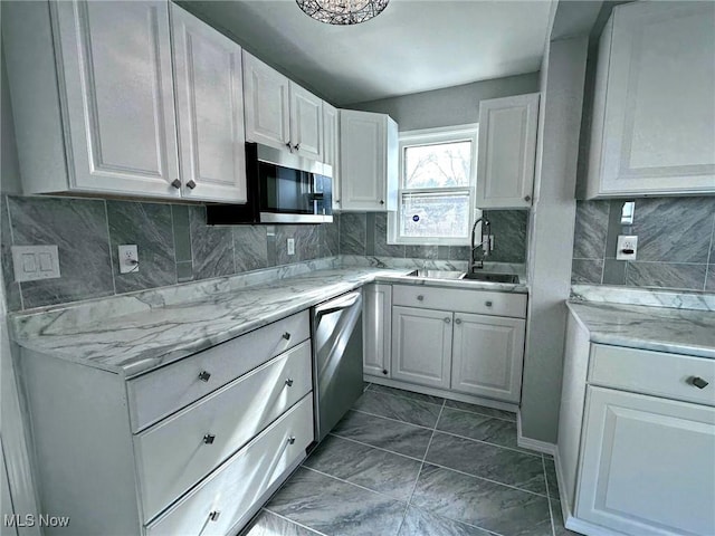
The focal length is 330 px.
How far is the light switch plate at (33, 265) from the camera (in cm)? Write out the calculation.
Edges: (12, 263), (59, 263)
Real size ≈ 16.3 cm
Apparent size = 59 - 12 = 47 px
Depth = focal length · real size / apparent size = 330 · 16.3 / 47 = 114.4 cm
